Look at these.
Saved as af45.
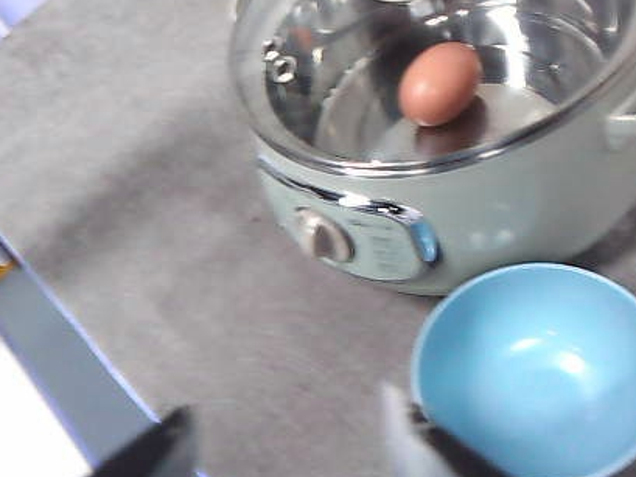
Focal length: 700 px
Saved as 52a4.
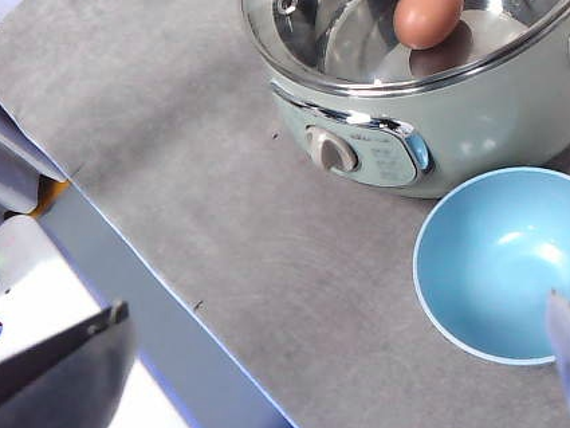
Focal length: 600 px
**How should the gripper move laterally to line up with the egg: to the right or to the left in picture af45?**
right

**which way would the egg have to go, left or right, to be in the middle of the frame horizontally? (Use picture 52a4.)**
left

